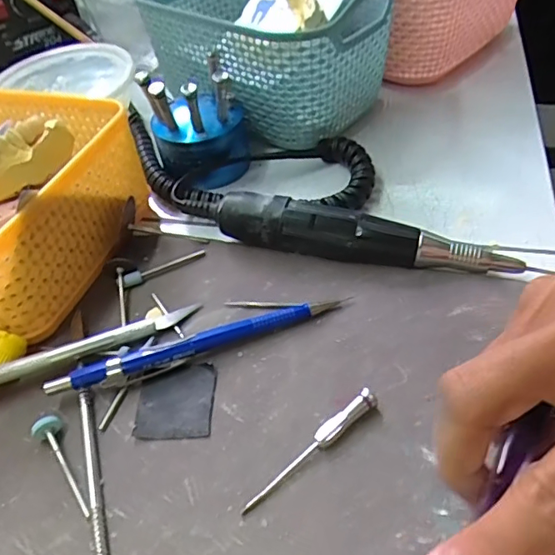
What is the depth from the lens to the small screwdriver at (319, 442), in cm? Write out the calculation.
Edge pixels: (241, 511), (373, 394)
Physical size parallel to the image plane ≈ 6.9 cm
Size in pixels = √((373 − 241)² + (511 − 394)²) = 176 px
Focal length ≈ 520 px
Distance = focal length × physical size ÷ size in pixels = 520 × 6.9 ÷ 176 = 20.4 cm
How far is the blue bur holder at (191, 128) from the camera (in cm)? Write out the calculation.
Edge pixels: (209, 53), (246, 171)
Physical size parallel to the image plane ≈ 7.8 cm
Size in pixels = √((246 − 209)² + (171 − 53)²) = 124 px
Distance = focal length × physical size ÷ size in pixels = 520 × 7.8 ÷ 124 = 32.7 cm
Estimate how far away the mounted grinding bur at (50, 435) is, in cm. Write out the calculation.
Edge pixels: (31, 427), (89, 518)
Physical size parallel to the image plane ≈ 4.3 cm
Size in pixels = √((89 − 31)² + (518 − 427)²) = 108 px
Distance = focal length × physical size ÷ size in pixels = 520 × 4.3 ÷ 108 = 20.7 cm
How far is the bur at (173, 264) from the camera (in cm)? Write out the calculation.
Edge pixels: (123, 281), (204, 256)
Physical size parallel to the image plane ≈ 4.6 cm
Size in pixels = √((204 − 123)² + (281 − 256)²) = 85 px
Distance = focal length × physical size ÷ size in pixels = 520 × 4.6 ÷ 85 = 28.1 cm
